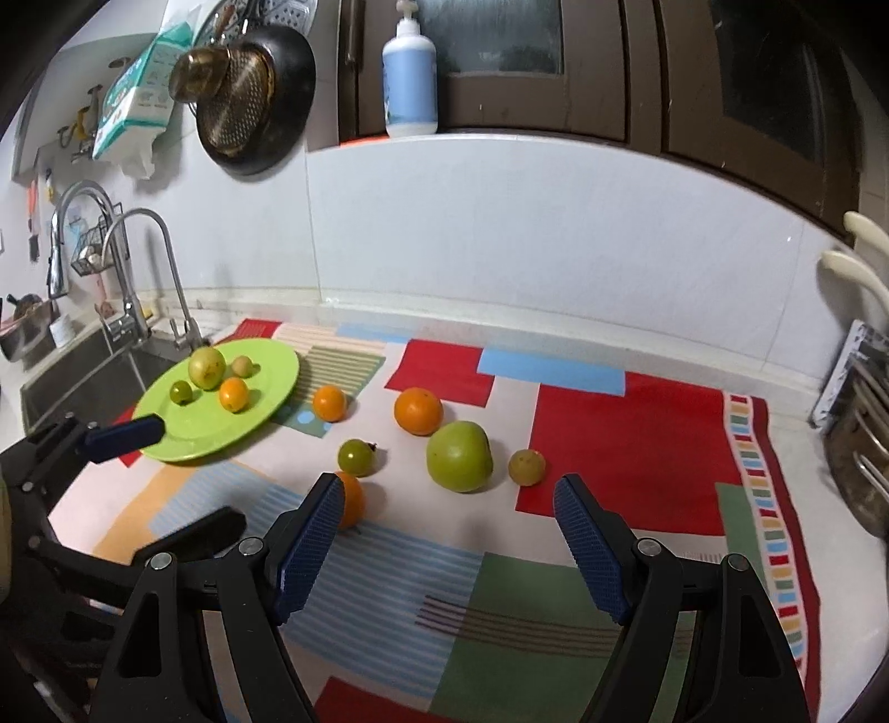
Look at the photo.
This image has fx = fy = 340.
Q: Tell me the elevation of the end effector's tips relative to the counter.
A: The tips are 99 millimetres up.
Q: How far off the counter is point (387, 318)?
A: It's 31 millimetres up.
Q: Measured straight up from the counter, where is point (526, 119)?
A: It's 272 millimetres up.
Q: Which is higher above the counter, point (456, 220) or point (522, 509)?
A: It's point (456, 220).
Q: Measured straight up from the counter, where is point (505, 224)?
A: It's 148 millimetres up.
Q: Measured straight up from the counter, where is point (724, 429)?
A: It's 0 millimetres up.
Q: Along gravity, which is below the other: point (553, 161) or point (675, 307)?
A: Point (675, 307) is lower.
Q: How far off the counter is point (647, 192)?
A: Its height is 204 millimetres.
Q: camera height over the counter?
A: The camera is at 204 millimetres.
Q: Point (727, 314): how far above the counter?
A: It's 99 millimetres up.
